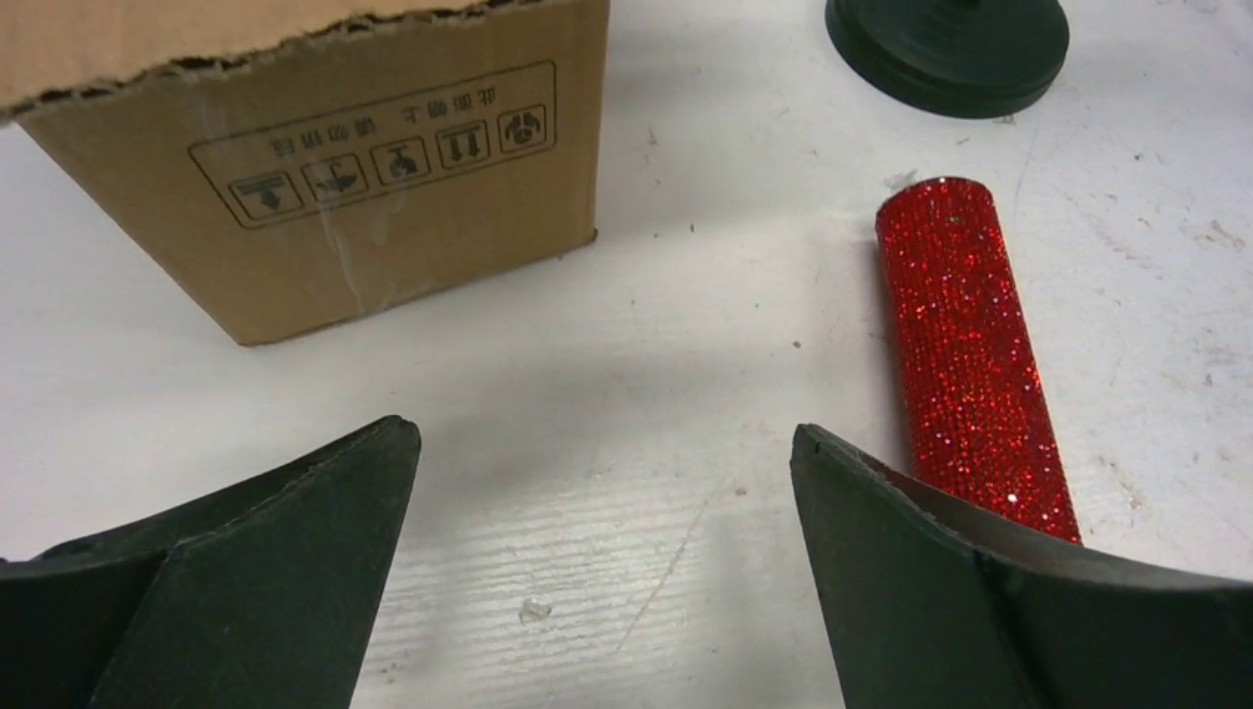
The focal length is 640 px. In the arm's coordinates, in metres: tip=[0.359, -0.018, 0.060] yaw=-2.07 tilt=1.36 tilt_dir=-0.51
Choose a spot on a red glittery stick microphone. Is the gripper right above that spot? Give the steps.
Red glittery stick microphone: at (977, 412)
Where the gripper would land: (592, 497)
Gap right in the image ~ 0.107 m
Gap up in the image ~ 0.019 m
Image right, in the arm's axes = (cos(yaw), sin(yaw)) = (cos(-2.07), sin(-2.07)) = (-0.479, -0.878)
Image up, in the arm's axes = (-sin(yaw), cos(yaw)) = (0.878, -0.479)
Move = gap right * image right + gap up * image up = 0.107 * (-0.479, -0.878) + 0.019 * (0.878, -0.479) = (-0.035, -0.103) m
Target = tip + move = (0.359, -0.018) + (-0.035, -0.103) = (0.324, -0.121) m
Distance to move = sqrt((-0.035)**2 + (-0.103)**2) = 0.109 m
Lined up (within 0.02 m)? 0.109 >= 0.02, so no
